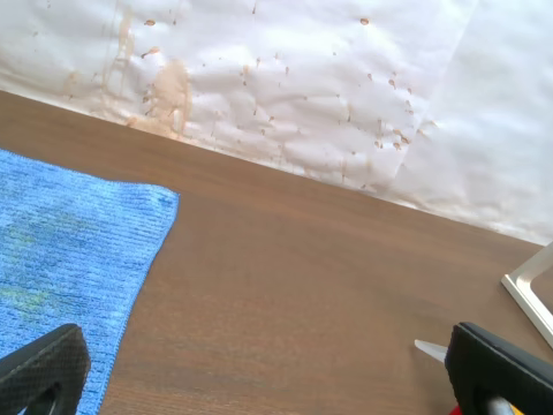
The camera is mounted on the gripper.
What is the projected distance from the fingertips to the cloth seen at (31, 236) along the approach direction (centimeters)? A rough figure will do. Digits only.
20
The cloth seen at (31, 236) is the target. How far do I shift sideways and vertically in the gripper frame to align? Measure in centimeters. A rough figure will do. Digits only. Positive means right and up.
[-22, -10]
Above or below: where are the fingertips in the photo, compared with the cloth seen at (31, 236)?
below
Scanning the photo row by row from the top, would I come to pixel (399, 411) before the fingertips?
no
